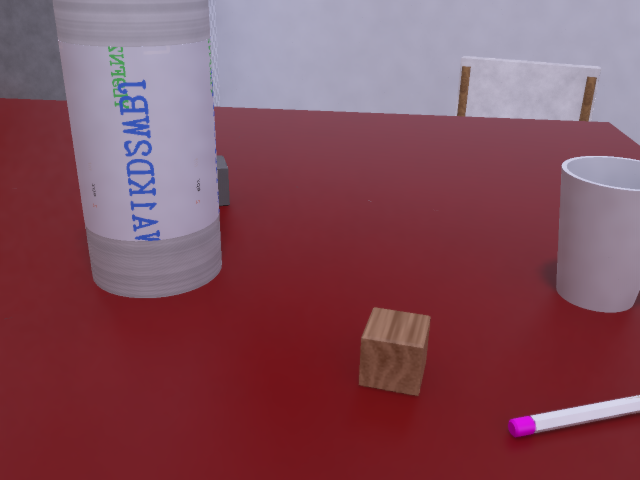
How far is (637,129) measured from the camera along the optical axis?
9.340 feet

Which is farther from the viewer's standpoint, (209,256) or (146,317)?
(209,256)

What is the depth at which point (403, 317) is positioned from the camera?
0.331 m

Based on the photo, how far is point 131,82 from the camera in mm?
351

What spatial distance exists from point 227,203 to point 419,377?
291 millimetres

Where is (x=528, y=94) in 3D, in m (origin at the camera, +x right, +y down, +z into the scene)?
(0.658, -0.460, 2.007)

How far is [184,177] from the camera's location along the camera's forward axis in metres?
0.385

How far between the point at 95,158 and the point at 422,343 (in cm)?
21.6

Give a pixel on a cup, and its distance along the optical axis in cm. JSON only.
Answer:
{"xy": [599, 233], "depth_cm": 37.6}

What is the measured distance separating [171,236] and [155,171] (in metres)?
0.043

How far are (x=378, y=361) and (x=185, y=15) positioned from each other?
0.708ft

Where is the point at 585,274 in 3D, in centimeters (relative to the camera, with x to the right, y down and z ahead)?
(16.4, 2.1, 39.3)

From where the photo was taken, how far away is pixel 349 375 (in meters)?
0.335

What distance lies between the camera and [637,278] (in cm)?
39.0

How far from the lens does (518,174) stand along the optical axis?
0.652 meters

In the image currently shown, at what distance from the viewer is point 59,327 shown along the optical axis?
1.224 feet

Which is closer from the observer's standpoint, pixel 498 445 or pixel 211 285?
pixel 498 445

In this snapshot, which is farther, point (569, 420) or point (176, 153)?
point (176, 153)
